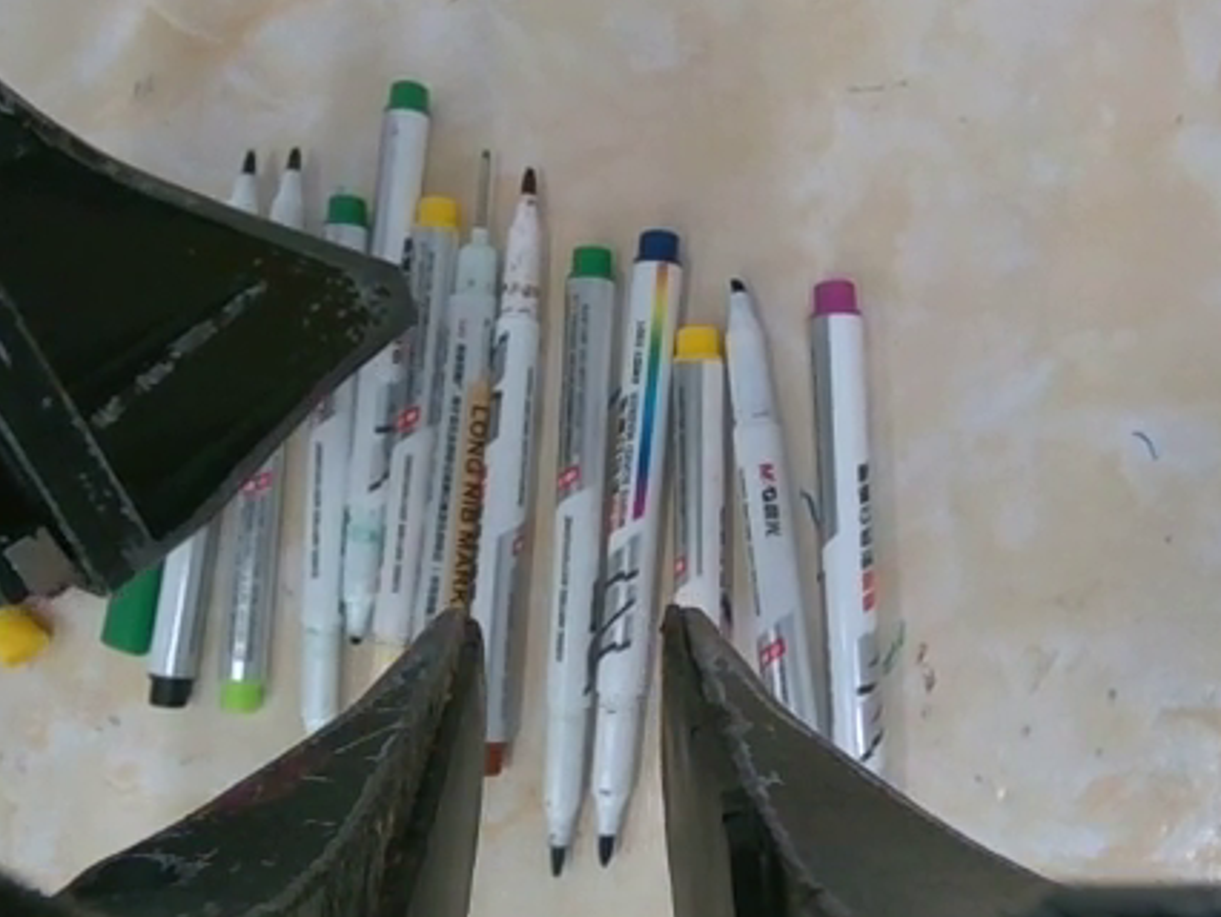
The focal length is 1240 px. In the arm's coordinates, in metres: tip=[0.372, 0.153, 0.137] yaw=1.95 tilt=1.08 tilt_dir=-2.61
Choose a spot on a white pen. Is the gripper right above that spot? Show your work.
White pen: pixel (652, 310)
Going straight down, the gripper lands at: (731, 667)
Offset right in the image ≈ -0.013 m
Offset up in the image ≈ 0.075 m
Image right, in the arm's axes = (cos(yaw), sin(yaw)) = (cos(1.95), sin(1.95)) = (-0.370, 0.929)
Image up, in the arm's axes = (-sin(yaw), cos(yaw)) = (-0.929, -0.370)
Move = offset right * image right + offset up * image up = -0.013 * (-0.370, 0.929) + 0.075 * (-0.929, -0.370) = (-0.065, -0.040) m
Goal = tip + move = (0.372, 0.153) + (-0.065, -0.040) = (0.307, 0.113) m
Distance to move = sqrt((-0.065)^2 + (-0.040)^2) = 0.076 m
Lined up (within 0.02 m)? 0.076 >= 0.02, so no
